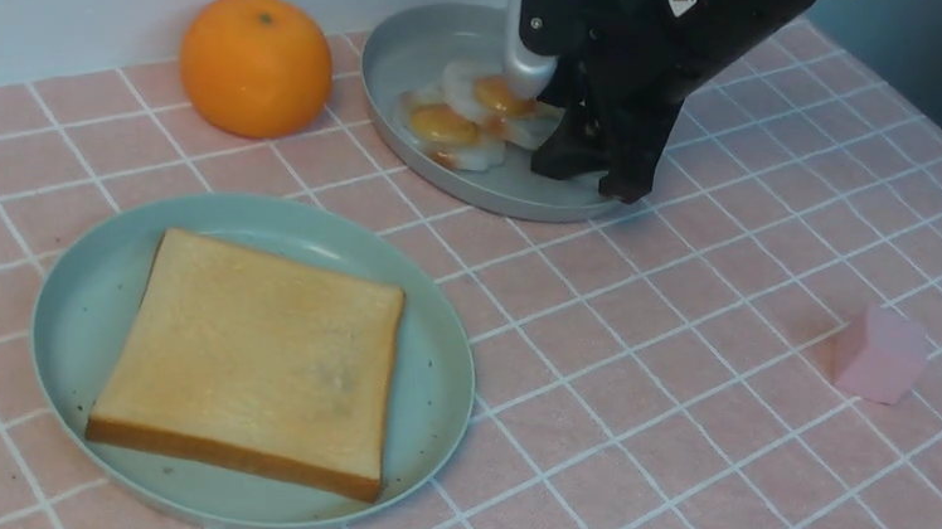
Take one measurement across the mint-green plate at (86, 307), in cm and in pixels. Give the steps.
Actual size ≈ 20.2 cm
Opposite edges: (34, 364), (472, 364)
Size in the image = 472 − 34 = 438 px
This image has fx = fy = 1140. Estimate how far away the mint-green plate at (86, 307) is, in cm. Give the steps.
Depth = focal length × actual size / size in the image = 1140 × 20.2 / 438 = 52.6 cm
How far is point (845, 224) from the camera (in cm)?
82.5
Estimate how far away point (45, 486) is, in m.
0.463
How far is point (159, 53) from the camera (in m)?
0.649
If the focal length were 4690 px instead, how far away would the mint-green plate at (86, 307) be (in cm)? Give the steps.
Depth = focal length × actual size / size in the image = 4690 × 20.2 / 438 = 216.3 cm
